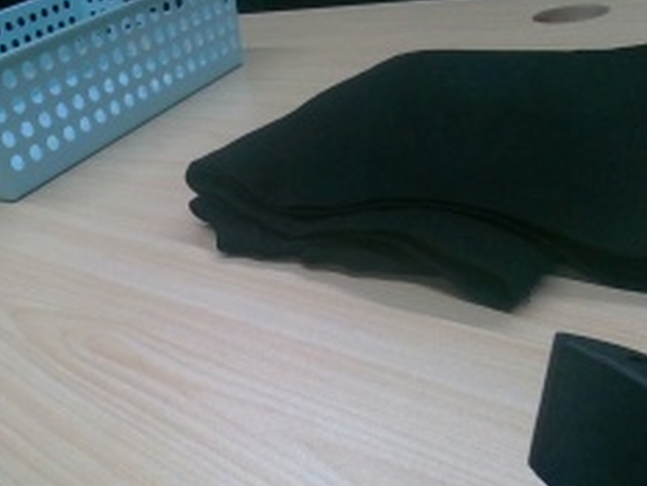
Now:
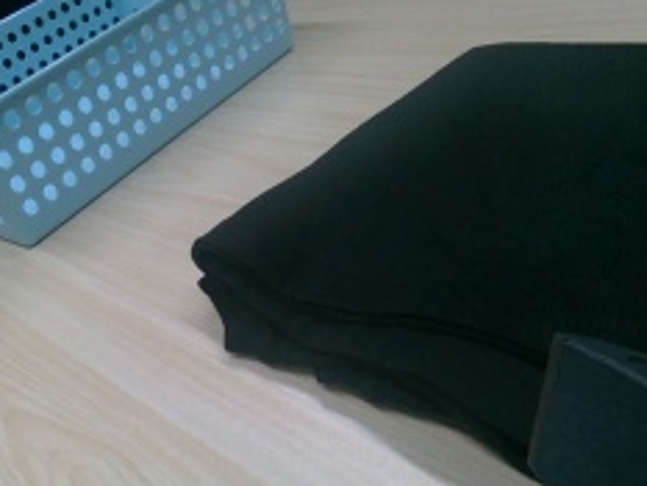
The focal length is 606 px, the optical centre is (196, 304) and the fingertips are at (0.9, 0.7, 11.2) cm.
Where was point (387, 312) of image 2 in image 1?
[359, 202]
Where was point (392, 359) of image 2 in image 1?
[369, 225]
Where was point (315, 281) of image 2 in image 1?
[295, 191]
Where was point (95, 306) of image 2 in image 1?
[88, 236]
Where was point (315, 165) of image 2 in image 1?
[285, 117]
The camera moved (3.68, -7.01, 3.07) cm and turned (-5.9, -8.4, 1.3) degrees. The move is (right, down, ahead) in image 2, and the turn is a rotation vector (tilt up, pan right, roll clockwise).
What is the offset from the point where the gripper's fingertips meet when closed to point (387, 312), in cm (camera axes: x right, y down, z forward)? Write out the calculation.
Match in image 1: (359, 202)
Lens distortion: small
Corrected for the turn = (359, 202) rotated by (5.9, 8.4, -1.3) degrees = (461, 124)
Disparity in y = 124 − 312 = -188 px
Pixels from centre = 124 − 304 = -180 px
Depth = (focal length × move down − pixels from centre × move ahead) / disparity = (606 × (-7.01) − (-180) × 3.07) / (-188) = (-4248.06 − (-552.6)) / (-188) = -3695.46 / (-188) = 19.7 cm
Right of the camera = (x − centre x) × depth / focal length = (387 − 196) × 19.7 / 606 = 6.2 cm
Down from the camera = (y − centre y) × depth / focal length = (312 − 304) × 19.7 / 606 = 0.3 cm
From the fingertips = (right, down, depth) − fingertips = (6.2, 0.3, 19.7) − (0.9, 0.7, 11.2) = (5.3, -0.4, 8.5) cm
Between the fingers? no
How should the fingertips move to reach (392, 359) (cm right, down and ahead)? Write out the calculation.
Match in image 1: (369, 225)
Lens distortion: small
Corrected for the turn = (369, 225) rotated by (5.9, 8.4, -1.3) degrees = (472, 149)
Disparity in y = 149 − 359 = -210 px
Pixels from centre = 149 − 304 = -155 px
Depth = (focal length × move down − pixels from centre × move ahead) / disparity = (606 × (-7.01) − (-155) × 3.07) / (-210) = (-4248.06 − (-475.85)) / (-210) = -3772.21 / (-210) = 18.0 cm
Right of the camera = (x − centre x) × depth / focal length = (392 − 196) × 18.0 / 606 = 5.8 cm
Down from the camera = (y − centre y) × depth / focal length = (359 − 304) × 18.0 / 606 = 1.6 cm
From the fingertips = (right, down, depth) − fingertips = (5.8, 1.6, 18.0) − (0.9, 0.7, 11.2) = (4.9, 0.9, 6.8) cm
Between the fingers? no
